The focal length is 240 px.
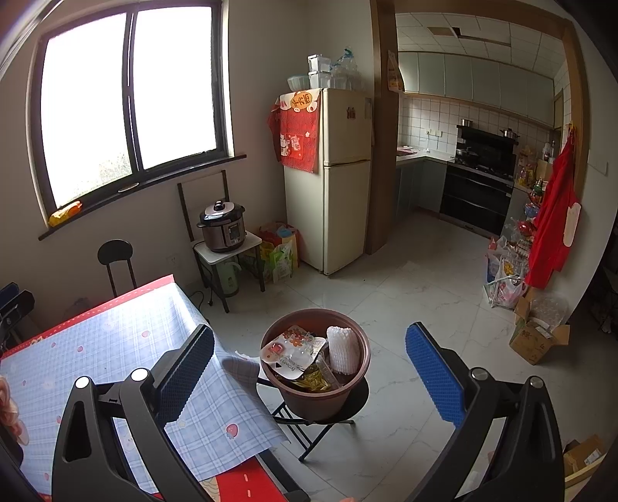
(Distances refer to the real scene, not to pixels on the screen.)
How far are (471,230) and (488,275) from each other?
1067mm

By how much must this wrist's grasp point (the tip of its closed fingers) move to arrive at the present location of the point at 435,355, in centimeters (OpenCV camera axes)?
(5.2, 0.4, -4.7)

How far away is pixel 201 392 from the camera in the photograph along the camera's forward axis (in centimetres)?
37.5

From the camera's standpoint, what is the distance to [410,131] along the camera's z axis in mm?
3027

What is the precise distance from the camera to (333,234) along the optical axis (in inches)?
66.16

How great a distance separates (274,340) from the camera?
547 millimetres

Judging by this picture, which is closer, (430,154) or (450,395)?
(450,395)

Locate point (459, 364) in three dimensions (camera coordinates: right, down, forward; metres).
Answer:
(0.060, 0.043, 0.073)

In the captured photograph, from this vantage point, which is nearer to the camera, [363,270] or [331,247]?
[331,247]

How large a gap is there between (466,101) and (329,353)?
3.312 meters

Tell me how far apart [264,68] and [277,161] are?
0.800 meters

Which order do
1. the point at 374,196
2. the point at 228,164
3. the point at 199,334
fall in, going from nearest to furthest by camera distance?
1. the point at 199,334
2. the point at 228,164
3. the point at 374,196

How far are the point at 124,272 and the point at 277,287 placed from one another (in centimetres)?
113.4

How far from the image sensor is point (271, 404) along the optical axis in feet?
3.203

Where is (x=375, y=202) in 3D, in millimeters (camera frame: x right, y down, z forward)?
(554, -443, 1862)

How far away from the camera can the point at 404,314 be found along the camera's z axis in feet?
4.898

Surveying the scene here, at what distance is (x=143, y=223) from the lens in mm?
1252

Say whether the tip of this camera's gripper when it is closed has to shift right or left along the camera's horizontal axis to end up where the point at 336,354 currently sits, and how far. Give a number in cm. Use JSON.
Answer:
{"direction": "right", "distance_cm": 7.0}

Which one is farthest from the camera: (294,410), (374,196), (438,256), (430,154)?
(430,154)

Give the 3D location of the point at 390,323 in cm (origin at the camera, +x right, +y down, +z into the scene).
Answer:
(53.6, 43.4, 143.7)

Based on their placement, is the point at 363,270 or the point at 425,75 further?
the point at 425,75

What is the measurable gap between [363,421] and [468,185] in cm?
274.4

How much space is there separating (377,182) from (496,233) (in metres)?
1.866

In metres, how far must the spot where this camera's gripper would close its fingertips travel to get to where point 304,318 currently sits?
0.512

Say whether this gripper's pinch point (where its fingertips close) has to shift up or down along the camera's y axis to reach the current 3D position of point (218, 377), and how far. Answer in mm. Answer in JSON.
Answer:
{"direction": "down", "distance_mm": 191}

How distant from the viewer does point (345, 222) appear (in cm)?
171.9

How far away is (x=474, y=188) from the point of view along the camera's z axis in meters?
2.268
